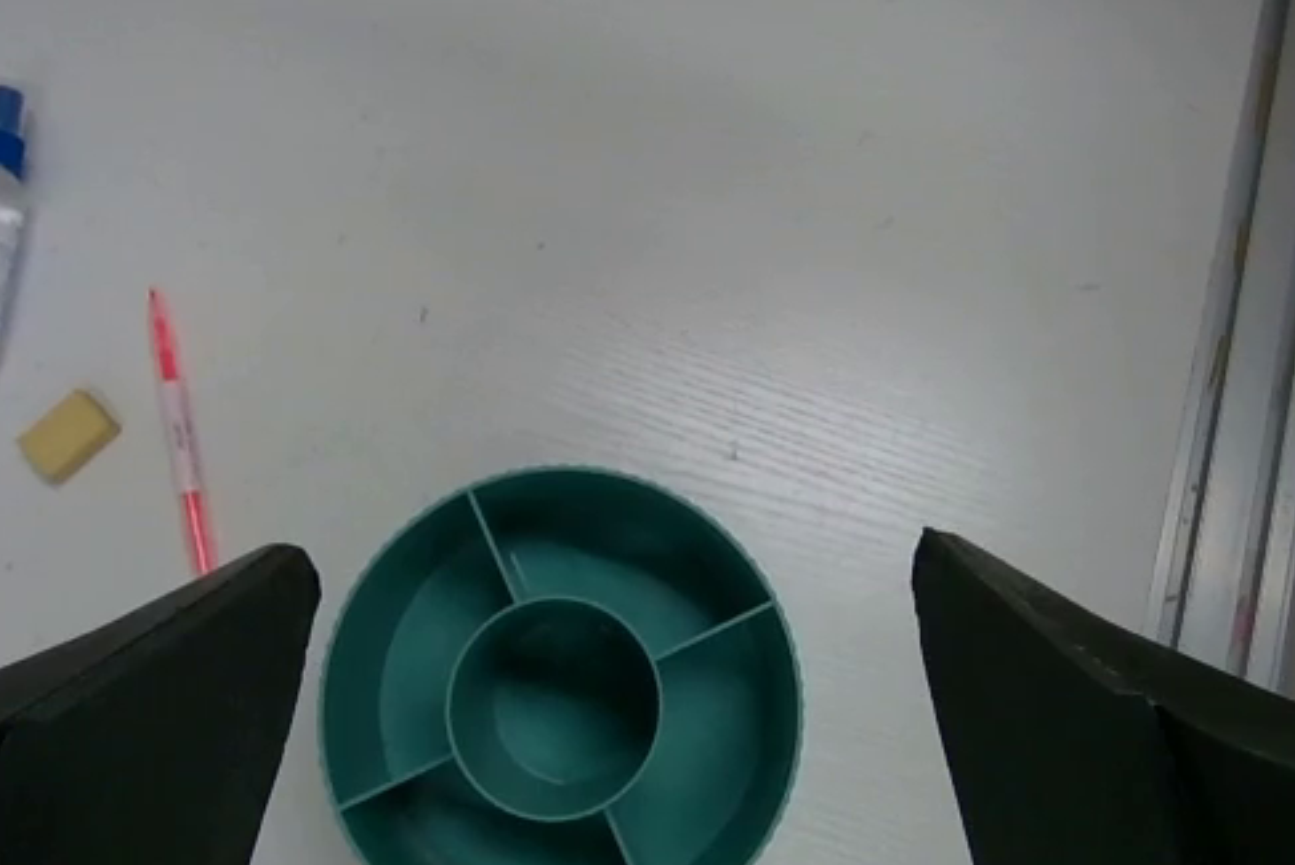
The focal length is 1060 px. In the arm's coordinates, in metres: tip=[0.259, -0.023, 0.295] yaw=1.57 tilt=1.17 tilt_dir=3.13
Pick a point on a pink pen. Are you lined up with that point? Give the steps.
Pink pen: at (174, 392)
Spot straight below the gripper: (622, 674)
Gap right in the picture ≈ -0.187 m
Gap up in the picture ≈ 0.117 m
Picture right, in the arm's axes = (cos(yaw), sin(yaw)) = (cos(1.57), sin(1.57)) = (0.001, 1.000)
Picture up, in the arm's axes = (-sin(yaw), cos(yaw)) = (-1.000, 0.001)
Move = gap right × picture right + gap up × picture up = -0.187 × (0.001, 1.000) + 0.117 × (-1.000, 0.001) = (-0.117, -0.187) m
Goal = tip + move = (0.259, -0.023) + (-0.117, -0.187) = (0.142, -0.210) m
Distance to move = √((-0.117)² + (-0.187)²) = 0.221 m
Lined up (within 0.02 m)? 0.221 ≥ 0.02, so no
